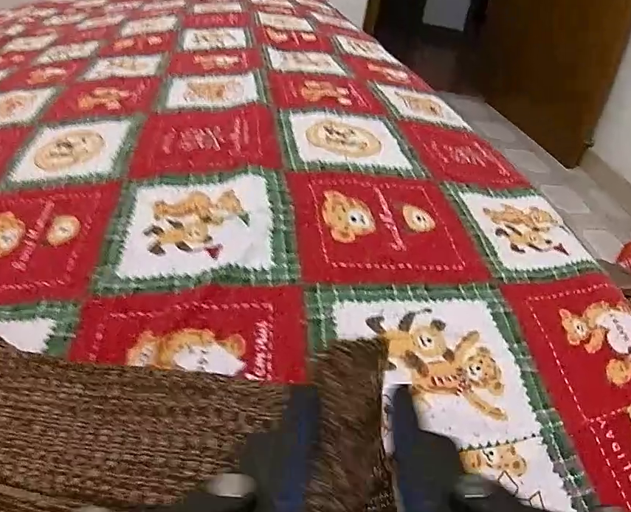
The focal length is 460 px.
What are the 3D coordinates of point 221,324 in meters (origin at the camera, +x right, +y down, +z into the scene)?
(-0.038, 0.028, 0.181)

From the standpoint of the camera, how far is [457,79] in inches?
107.70

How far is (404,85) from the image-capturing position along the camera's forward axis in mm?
455

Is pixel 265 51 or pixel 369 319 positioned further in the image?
pixel 265 51

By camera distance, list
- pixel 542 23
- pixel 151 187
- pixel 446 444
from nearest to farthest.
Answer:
pixel 446 444
pixel 151 187
pixel 542 23

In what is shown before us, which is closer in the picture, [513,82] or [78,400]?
[78,400]

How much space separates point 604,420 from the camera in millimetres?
155

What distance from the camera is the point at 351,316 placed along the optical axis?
0.19m

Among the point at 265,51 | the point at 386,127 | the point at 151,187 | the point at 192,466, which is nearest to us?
the point at 192,466

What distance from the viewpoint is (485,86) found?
245.3 centimetres

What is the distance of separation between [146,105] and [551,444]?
36.0 centimetres

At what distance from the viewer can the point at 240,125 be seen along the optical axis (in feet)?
1.06

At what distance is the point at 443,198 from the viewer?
0.909 feet

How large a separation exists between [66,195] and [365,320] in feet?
0.63

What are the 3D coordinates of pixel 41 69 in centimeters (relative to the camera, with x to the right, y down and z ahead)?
(-31.4, -21.6, 42.1)

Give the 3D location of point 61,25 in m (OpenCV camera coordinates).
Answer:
(-0.420, -0.383, 0.595)

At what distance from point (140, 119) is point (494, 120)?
7.503ft

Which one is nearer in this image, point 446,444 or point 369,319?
point 446,444

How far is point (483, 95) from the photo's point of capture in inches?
97.55

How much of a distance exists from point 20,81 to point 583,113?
2.13 metres

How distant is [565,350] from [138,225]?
0.22 m

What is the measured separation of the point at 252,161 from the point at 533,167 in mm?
1873

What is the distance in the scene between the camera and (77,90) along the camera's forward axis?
370mm
